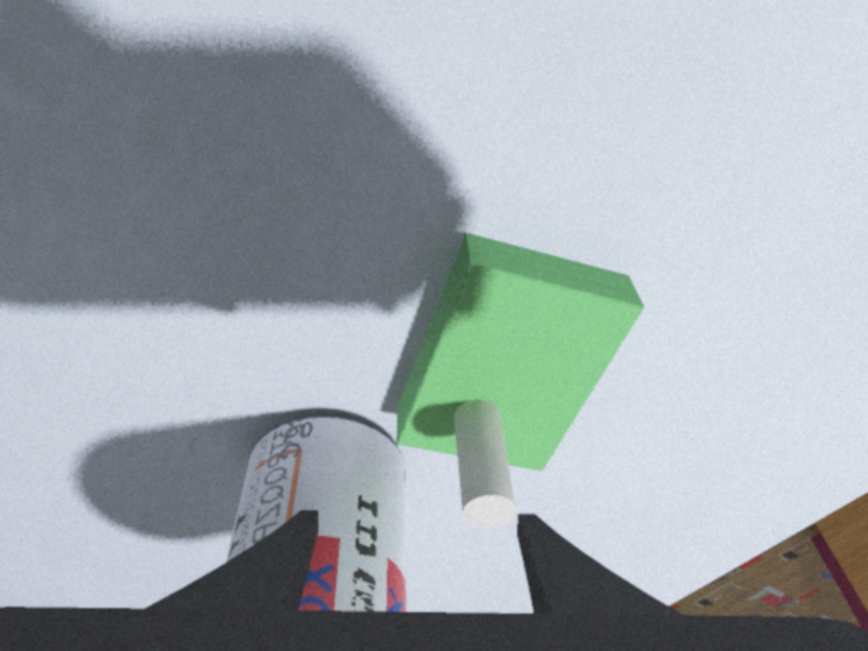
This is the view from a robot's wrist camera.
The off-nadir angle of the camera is 38 degrees.
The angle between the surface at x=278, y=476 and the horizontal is 90 degrees.
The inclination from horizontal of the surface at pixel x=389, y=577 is 90 degrees.
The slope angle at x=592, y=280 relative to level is 90 degrees.
